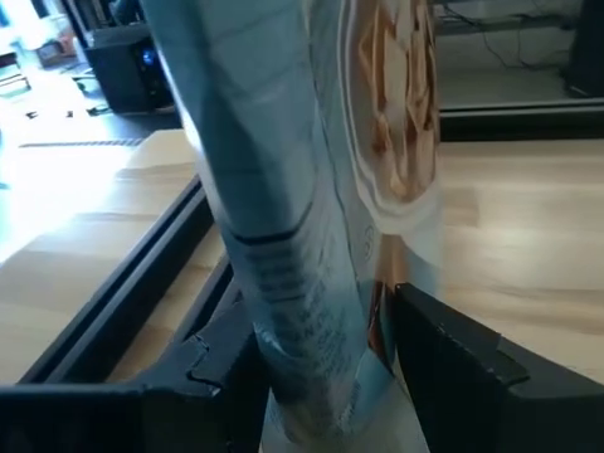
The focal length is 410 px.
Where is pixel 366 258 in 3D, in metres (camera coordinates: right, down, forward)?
(0.013, 0.007, 0.084)

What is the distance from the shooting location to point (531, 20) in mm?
2798

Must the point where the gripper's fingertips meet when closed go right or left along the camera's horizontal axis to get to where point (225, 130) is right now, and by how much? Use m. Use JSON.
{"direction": "left", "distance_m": 0.019}

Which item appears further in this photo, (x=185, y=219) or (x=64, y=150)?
(x=64, y=150)

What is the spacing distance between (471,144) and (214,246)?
181 millimetres

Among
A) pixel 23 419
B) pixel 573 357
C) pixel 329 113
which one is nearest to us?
pixel 23 419

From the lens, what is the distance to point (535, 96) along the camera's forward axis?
210.0 cm

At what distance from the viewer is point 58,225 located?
30.3 cm

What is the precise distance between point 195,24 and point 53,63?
5290mm

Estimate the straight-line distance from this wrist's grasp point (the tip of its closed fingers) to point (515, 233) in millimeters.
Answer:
134

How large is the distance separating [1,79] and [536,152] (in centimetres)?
484.5

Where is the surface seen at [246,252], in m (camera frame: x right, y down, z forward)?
(-0.008, 0.004, 0.061)

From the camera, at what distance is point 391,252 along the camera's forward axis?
0.099 m

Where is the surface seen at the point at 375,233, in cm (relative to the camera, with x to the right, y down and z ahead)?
(1.6, 0.2, 8.9)

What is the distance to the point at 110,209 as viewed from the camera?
307 millimetres

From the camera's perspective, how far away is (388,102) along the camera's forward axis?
0.311 ft

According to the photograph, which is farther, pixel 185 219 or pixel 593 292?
pixel 185 219

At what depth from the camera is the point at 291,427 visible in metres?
0.080

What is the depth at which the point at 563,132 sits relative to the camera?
268 mm

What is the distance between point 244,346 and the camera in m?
0.070

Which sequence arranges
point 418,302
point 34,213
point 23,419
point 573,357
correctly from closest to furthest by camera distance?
point 23,419 → point 418,302 → point 573,357 → point 34,213

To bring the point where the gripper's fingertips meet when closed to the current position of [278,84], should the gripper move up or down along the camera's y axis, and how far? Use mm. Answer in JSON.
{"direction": "up", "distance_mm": 38}

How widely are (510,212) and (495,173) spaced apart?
1.48 inches

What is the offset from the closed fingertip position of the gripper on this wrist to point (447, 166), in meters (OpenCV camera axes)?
(0.082, -0.058, 0.146)

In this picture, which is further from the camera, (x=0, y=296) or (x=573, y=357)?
(x=0, y=296)

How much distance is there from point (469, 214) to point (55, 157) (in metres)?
3.257

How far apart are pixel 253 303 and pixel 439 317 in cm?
4.0
